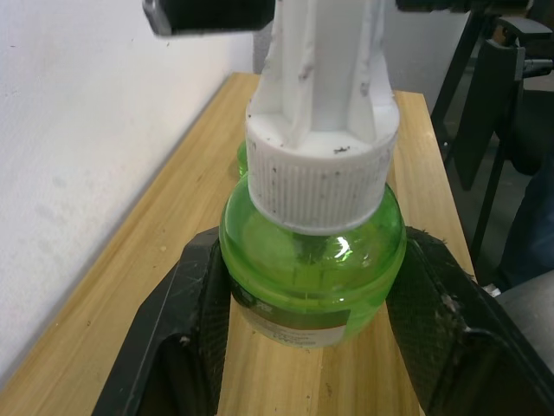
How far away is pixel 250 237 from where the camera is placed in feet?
0.220

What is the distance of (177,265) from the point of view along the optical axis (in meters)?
0.071

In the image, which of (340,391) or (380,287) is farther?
(340,391)

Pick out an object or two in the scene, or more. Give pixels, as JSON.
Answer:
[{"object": "white ribbed cap", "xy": [320, 178]}]

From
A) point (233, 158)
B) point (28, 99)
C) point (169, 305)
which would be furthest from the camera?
point (233, 158)

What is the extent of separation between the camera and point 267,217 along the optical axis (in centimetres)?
6.3

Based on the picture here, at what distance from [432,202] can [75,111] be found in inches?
12.29

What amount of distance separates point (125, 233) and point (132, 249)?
2.0cm

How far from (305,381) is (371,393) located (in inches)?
1.59

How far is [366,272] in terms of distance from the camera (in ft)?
0.217

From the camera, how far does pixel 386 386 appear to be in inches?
8.17

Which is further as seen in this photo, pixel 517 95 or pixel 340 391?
pixel 517 95

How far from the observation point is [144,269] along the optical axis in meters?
0.268

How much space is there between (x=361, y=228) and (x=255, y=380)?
0.180 metres

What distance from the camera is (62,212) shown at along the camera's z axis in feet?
0.770

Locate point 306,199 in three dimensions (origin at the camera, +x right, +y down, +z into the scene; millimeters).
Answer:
(5, -1, 56)

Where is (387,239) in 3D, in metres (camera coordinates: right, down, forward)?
(0.022, 0.007, 0.069)

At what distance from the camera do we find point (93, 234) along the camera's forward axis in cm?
26.9
